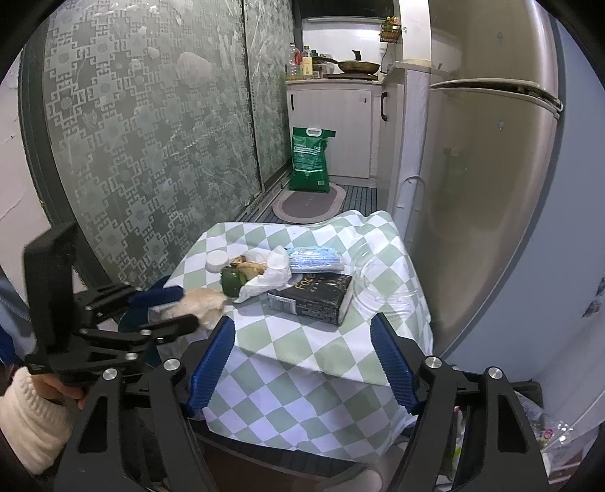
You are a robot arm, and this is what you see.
Operator: I'd like the distance from the camera to pixel [334, 192]. I need it in cm. Return JSON.
Robot: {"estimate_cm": 143.1}
Operator: Can you tell how far pixel [227, 145] is from the camera (cm)? Return JSON.
Robot: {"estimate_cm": 82.4}
Operator: distance camera pixel [271, 59]
I need it in cm. Return JSON.
Robot: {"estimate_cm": 100.2}
Operator: Can you see whether pixel [415, 388] or pixel [136, 198] is farther from the camera? Return JSON.
Robot: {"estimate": "pixel [136, 198]"}
Operator: Is pixel [261, 138] nearer the camera than pixel [472, 246], or is it the reverse? Return JSON.
Robot: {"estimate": "pixel [472, 246]"}
Operator: distance pixel [415, 388] and pixel [334, 192]
I need it in cm. Return JSON.
Robot: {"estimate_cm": 144.8}
Operator: Work out how far pixel [271, 59] is from pixel [136, 198]. I need it in cm. Return JSON.
Robot: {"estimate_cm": 116.7}
